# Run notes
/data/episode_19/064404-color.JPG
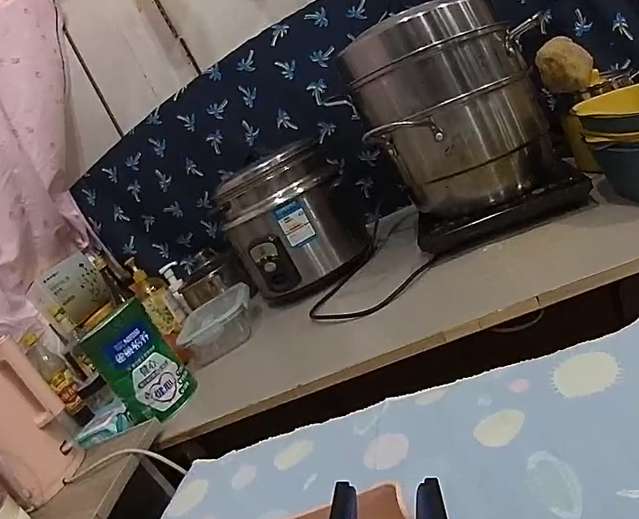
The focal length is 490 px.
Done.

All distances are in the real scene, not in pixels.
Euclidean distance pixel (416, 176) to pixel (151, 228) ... 0.794 m
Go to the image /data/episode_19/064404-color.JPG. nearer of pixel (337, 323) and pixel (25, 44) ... pixel (337, 323)
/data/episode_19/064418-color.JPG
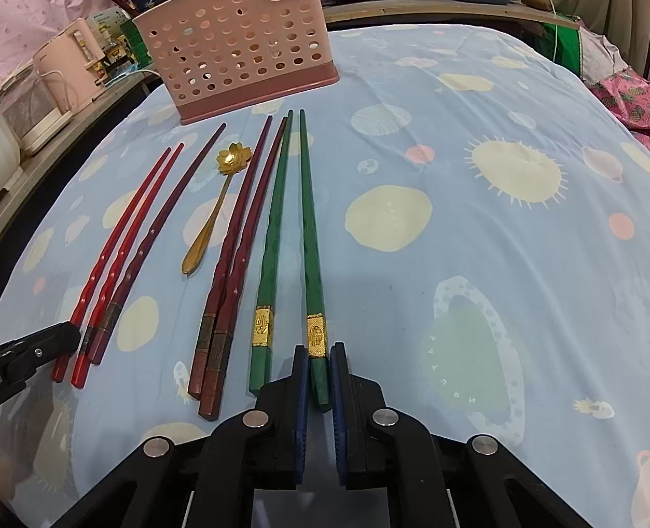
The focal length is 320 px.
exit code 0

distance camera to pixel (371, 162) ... 0.196 m
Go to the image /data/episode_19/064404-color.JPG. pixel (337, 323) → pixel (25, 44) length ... 1.167 m
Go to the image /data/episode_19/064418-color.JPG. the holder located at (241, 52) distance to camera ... 0.260 m
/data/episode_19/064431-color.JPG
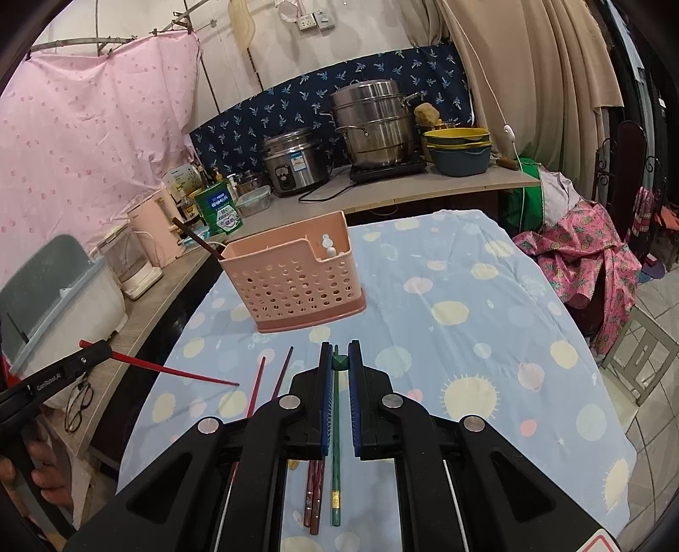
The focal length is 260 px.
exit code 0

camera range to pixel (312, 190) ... 1.001 m
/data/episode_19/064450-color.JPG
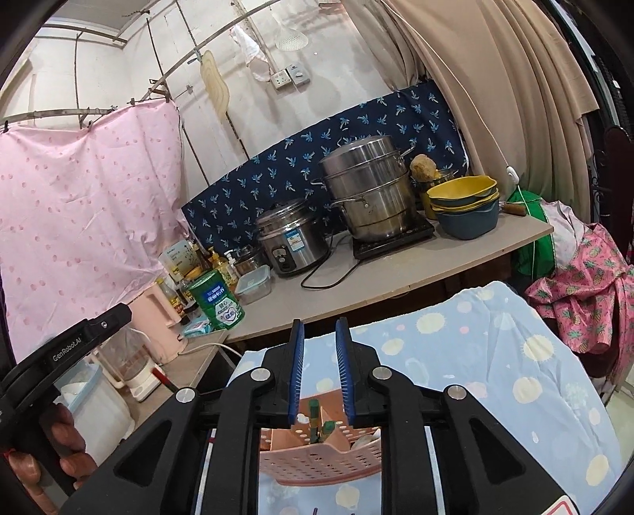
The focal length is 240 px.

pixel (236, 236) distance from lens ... 1.262 m
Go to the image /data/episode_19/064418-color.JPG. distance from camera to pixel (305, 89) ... 0.293 m
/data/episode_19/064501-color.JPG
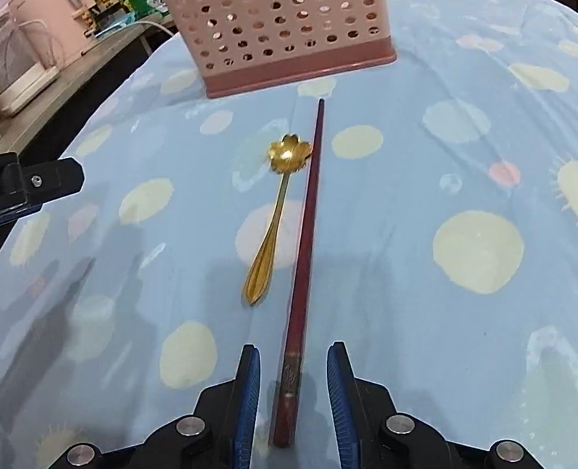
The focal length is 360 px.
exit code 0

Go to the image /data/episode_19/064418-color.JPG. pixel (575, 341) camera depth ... 0.103 m
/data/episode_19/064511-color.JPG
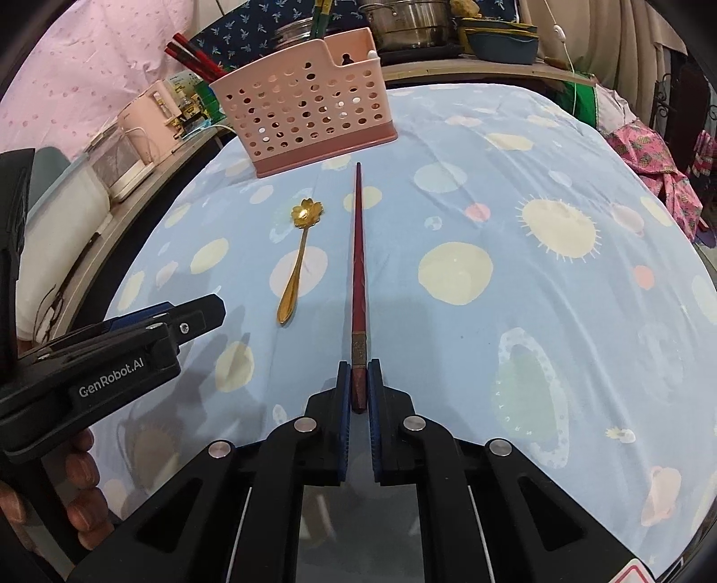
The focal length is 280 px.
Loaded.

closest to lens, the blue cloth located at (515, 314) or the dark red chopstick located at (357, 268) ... the blue cloth
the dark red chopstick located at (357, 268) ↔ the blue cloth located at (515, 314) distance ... 0.097 m
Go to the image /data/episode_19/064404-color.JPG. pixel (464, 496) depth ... 0.327 m
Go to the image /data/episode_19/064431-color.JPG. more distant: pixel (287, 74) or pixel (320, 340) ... pixel (287, 74)
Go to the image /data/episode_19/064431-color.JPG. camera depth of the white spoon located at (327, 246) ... 0.399 m
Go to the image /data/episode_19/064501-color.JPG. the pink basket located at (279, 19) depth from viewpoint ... 0.273 m
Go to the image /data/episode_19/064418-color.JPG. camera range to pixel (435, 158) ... 0.186 m
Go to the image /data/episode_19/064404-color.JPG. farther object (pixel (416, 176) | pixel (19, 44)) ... pixel (19, 44)
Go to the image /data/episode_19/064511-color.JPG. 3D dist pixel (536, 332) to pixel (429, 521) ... 0.116 m
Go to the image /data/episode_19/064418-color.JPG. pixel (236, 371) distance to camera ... 0.128 m
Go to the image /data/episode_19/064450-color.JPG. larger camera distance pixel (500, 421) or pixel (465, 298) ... pixel (465, 298)
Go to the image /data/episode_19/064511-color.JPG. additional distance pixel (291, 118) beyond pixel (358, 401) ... 0.138 m
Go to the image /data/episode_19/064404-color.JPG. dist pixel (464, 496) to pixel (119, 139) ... 1.288 m
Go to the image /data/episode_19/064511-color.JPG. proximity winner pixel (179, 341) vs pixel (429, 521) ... pixel (429, 521)
